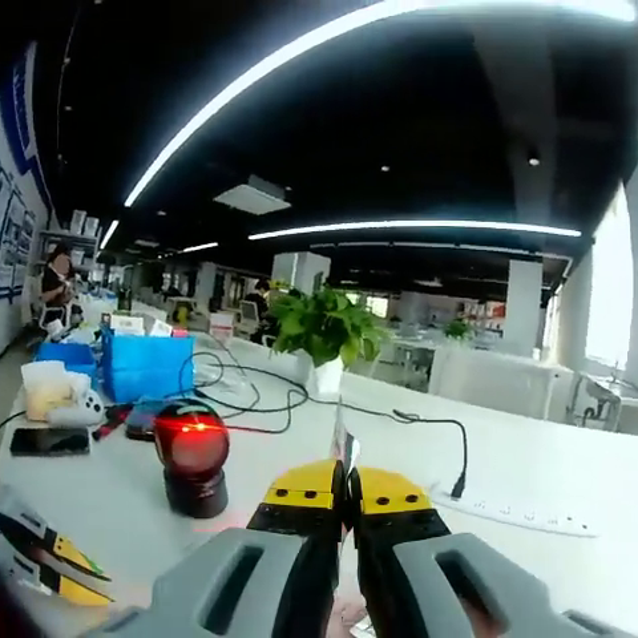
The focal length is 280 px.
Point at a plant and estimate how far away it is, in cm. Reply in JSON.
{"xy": [322, 324], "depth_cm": 75.3}
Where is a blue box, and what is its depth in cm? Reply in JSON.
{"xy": [142, 366], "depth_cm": 46.8}
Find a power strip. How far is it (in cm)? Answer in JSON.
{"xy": [472, 504], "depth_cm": 33.7}
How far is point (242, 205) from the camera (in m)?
3.761
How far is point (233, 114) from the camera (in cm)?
198.5
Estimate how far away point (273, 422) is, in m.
0.567
